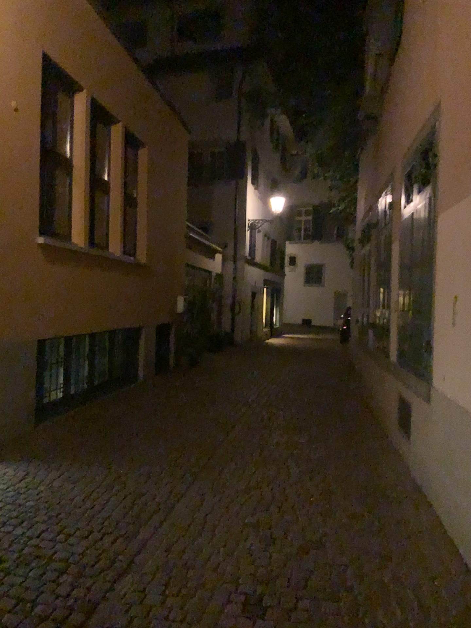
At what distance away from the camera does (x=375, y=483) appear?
169 inches

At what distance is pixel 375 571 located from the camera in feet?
9.70

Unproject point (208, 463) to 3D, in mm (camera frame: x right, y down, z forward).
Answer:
(-241, 1451, 4844)

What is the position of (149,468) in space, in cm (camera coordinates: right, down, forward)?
(-76, 144, 465)

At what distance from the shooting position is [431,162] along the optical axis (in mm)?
4121

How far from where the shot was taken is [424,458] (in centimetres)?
407

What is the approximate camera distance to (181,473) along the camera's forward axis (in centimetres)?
457

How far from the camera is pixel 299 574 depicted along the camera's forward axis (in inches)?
116

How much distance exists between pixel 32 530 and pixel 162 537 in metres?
0.84

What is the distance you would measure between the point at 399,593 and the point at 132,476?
243 centimetres

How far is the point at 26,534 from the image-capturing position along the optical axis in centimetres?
330

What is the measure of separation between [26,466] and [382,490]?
9.68 ft

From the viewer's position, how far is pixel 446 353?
3.70m

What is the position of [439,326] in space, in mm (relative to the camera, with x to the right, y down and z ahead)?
(1530, 143, 3908)

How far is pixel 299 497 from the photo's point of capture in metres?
4.02

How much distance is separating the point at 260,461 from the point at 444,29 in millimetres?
3856

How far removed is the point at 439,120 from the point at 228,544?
335 cm
